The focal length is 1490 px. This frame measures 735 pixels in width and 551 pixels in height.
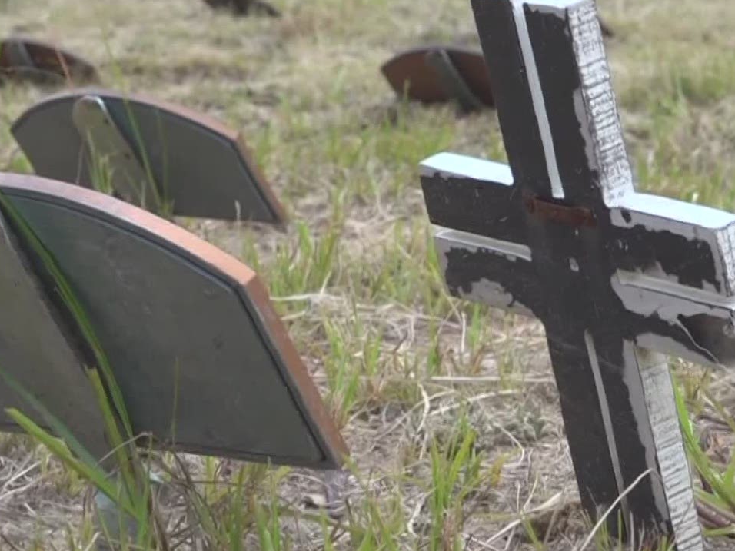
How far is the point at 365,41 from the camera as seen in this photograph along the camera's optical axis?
614 cm

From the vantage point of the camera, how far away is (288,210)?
3.86 m

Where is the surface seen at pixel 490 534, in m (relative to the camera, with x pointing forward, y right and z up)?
(2.14, 0.18, -0.37)

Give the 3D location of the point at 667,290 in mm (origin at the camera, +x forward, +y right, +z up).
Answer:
(1804, 368, -19)

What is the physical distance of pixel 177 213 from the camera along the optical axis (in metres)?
3.22

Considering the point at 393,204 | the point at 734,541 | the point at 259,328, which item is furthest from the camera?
the point at 393,204

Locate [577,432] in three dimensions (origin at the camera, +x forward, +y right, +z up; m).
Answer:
(2.03, 0.29, -0.22)

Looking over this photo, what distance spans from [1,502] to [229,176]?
994mm

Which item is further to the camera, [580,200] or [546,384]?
[546,384]

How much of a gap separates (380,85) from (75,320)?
345 cm

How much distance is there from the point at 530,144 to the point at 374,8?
16.3 feet

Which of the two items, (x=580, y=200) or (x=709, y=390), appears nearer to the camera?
(x=580, y=200)

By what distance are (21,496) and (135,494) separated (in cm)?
47

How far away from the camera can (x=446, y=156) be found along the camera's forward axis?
2.07m

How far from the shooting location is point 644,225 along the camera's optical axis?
5.84 ft

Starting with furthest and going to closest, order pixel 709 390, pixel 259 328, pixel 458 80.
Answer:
pixel 458 80 > pixel 709 390 > pixel 259 328

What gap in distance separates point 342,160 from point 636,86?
4.40 ft

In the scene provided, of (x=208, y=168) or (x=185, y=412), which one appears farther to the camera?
(x=208, y=168)

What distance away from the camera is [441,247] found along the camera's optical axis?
2101mm

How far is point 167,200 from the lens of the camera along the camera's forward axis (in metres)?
3.14

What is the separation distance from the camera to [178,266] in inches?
69.6

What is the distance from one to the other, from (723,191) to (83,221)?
2296 millimetres

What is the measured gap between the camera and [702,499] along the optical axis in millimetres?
2124
